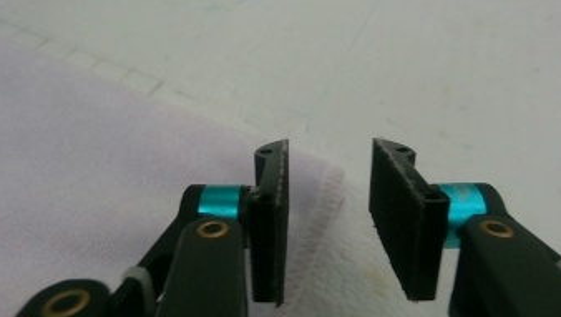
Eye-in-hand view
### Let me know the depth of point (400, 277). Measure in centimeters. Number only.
8.2

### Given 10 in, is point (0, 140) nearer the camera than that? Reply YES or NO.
YES.

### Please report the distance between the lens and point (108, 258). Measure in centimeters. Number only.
12.9

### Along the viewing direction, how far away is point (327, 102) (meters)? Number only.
0.173

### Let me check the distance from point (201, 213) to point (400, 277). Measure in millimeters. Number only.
47

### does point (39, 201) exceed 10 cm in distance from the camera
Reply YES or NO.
YES.

